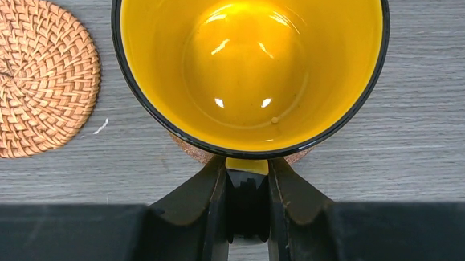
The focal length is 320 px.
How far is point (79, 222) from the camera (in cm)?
3.4
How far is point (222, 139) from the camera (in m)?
0.104
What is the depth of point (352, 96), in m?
0.099
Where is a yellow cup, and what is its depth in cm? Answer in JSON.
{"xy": [250, 25], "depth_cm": 14.5}
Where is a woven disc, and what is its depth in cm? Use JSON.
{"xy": [49, 59], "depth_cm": 18.4}
